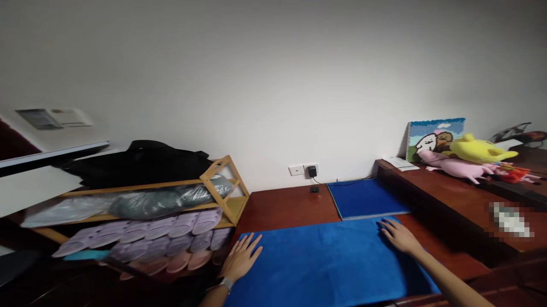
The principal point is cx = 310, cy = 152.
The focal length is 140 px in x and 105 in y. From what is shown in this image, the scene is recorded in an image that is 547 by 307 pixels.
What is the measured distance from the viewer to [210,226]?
640mm

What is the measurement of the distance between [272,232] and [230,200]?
38.7 cm

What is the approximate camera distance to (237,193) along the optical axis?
0.84 m

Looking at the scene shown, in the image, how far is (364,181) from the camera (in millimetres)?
873

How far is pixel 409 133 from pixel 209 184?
100.5 cm

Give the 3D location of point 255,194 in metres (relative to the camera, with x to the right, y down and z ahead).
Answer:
(-0.340, 0.348, 0.850)

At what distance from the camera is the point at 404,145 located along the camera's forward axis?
32.29 inches

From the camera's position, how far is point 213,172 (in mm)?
550

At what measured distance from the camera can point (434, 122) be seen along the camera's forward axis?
2.447 feet

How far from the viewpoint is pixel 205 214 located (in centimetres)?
68.6

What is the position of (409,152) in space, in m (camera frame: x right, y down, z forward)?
(0.583, -0.002, 0.803)

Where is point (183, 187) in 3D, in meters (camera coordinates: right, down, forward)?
(-0.530, 0.193, 0.574)

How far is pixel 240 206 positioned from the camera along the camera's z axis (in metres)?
0.76

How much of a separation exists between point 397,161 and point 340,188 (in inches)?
16.05

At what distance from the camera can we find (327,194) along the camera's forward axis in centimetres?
78.7

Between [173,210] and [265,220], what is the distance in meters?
0.38

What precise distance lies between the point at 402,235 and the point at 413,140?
61.2 cm

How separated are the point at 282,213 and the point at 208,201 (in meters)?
0.34
